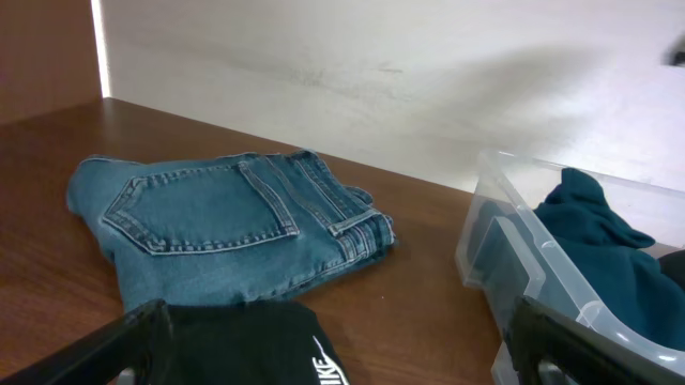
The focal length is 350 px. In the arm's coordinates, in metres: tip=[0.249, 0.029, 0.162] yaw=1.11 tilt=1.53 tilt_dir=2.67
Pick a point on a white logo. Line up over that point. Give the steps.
White logo: pixel (322, 365)
Spot straight below the gripper: below the image
Gap right in the image: about 0.015 m
Gap up in the image: about 0.079 m
Image right, in the arm's axes = (cos(yaw), sin(yaw)) = (cos(1.11), sin(1.11)) = (0.445, 0.896)
Image up, in the arm's axes = (-sin(yaw), cos(yaw)) = (-0.896, 0.445)
Move = gap right * image right + gap up * image up = 0.015 * (0.445, 0.896) + 0.079 * (-0.896, 0.445) = (-0.064, 0.049) m
New position = tip + move = (0.249, 0.029) + (-0.064, 0.049) = (0.185, 0.078) m
Distance to move = sqrt((-0.064)^2 + 0.049^2) = 0.081 m
Lined up before the move (within 0.02 m)? 0.081 >= 0.02, so no
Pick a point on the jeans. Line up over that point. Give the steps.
Jeans: pixel (229, 230)
Spot straight below the gripper: below the image
Gap right in the image: about -0.077 m
Gap up in the image: about 0.189 m
Image right, in the arm's axes = (cos(yaw), sin(yaw)) = (cos(1.11), sin(1.11)) = (0.445, 0.896)
Image up, in the arm's axes = (-sin(yaw), cos(yaw)) = (-0.896, 0.445)
Move = gap right * image right + gap up * image up = -0.077 * (0.445, 0.896) + 0.189 * (-0.896, 0.445) = (-0.204, 0.015) m
New position = tip + move = (0.249, 0.029) + (-0.204, 0.015) = (0.045, 0.044) m
Distance to move = sqrt((-0.204)^2 + 0.015^2) = 0.205 m
Lined up before the move (within 0.02 m)? 0.205 >= 0.02, so no
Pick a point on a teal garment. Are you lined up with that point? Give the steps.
Teal garment: pixel (643, 297)
Spot straight below the gripper: below the image
Gap right in the image: about 0.256 m
Gap up in the image: about 0.129 m
Image right, in the arm's axes = (cos(yaw), sin(yaw)) = (cos(1.11), sin(1.11)) = (0.445, 0.896)
Image up, in the arm's axes = (-sin(yaw), cos(yaw)) = (-0.896, 0.445)
Move = gap right * image right + gap up * image up = 0.256 * (0.445, 0.896) + 0.129 * (-0.896, 0.445) = (-0.002, 0.287) m
New position = tip + move = (0.249, 0.029) + (-0.002, 0.287) = (0.247, 0.316) m
Distance to move = sqrt((-0.002)^2 + 0.287^2) = 0.287 m
Lined up (within 0.02 m)? 0.287 >= 0.02, so no
